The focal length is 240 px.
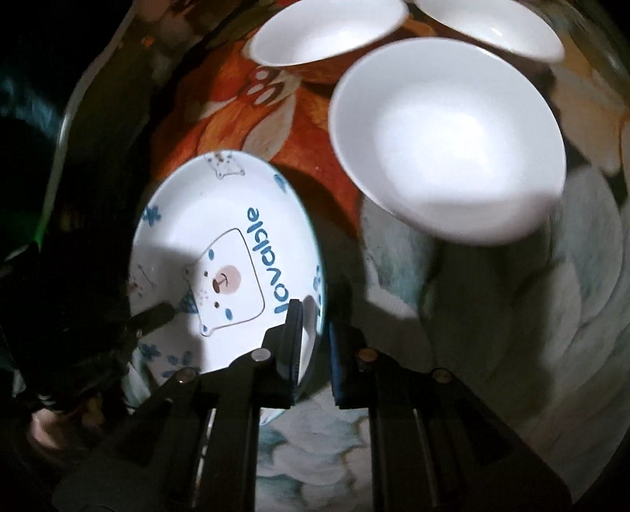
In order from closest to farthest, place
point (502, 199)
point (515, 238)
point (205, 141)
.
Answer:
point (515, 238)
point (502, 199)
point (205, 141)

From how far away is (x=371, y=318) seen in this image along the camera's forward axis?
0.127 m

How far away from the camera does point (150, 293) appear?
0.171 metres

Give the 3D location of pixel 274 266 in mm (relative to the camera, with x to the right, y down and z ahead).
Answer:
(-21, 9, 137)

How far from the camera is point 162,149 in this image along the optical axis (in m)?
0.243

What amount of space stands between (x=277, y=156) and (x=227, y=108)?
10.0 cm

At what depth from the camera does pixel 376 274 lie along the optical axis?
12.9 cm

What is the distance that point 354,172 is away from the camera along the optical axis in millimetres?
88

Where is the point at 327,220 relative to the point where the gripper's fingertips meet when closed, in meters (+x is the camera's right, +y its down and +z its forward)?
(0.008, -0.054, 0.015)

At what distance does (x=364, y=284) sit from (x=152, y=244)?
170 millimetres

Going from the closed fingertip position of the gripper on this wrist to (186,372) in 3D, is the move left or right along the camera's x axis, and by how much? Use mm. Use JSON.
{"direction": "left", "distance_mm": 43}

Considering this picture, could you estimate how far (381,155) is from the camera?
0.366 ft

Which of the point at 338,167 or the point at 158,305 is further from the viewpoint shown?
the point at 158,305

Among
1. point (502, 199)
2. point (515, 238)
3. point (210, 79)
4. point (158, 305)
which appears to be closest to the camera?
point (515, 238)

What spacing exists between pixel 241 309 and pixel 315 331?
0.198 feet

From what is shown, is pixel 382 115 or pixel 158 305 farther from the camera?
pixel 158 305

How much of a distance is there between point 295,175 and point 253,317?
9.5 centimetres

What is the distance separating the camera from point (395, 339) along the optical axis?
0.392ft

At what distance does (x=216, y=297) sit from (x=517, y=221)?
0.574 ft

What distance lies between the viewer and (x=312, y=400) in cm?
13.3

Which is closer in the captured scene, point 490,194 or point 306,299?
point 490,194

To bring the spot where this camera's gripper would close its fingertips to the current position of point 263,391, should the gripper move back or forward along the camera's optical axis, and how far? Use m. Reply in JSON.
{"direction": "back", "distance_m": 0.064}

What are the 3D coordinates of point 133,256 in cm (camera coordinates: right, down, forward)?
(-15.1, 0.5, 16.6)

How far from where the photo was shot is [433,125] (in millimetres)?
104

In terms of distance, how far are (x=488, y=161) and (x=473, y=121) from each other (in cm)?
2.3

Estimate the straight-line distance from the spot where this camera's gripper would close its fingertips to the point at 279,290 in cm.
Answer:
2.4

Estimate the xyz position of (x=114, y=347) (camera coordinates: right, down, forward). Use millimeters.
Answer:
(-139, 68, 119)
